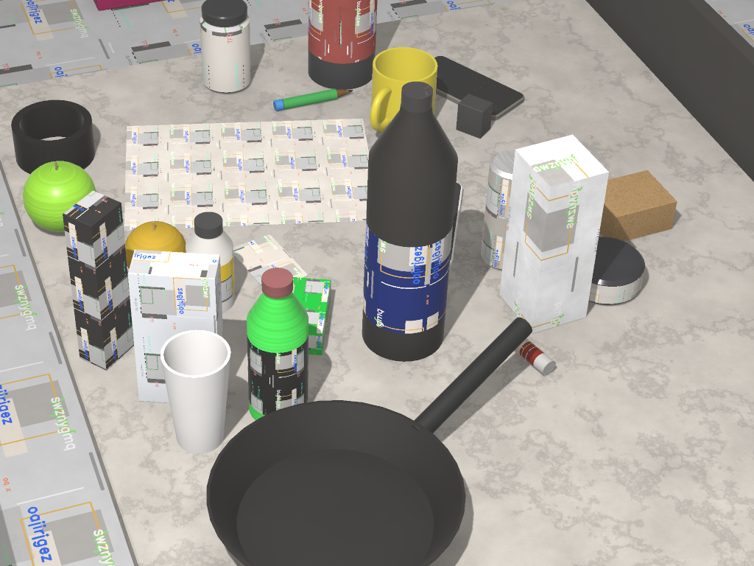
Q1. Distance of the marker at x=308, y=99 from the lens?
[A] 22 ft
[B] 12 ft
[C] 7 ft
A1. [C]

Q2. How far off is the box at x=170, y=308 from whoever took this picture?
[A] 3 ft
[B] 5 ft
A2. [B]

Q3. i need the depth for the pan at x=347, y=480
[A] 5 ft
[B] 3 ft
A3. [A]

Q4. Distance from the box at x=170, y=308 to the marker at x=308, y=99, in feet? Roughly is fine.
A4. 2 ft

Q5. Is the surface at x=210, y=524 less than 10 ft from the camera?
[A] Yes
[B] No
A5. [A]

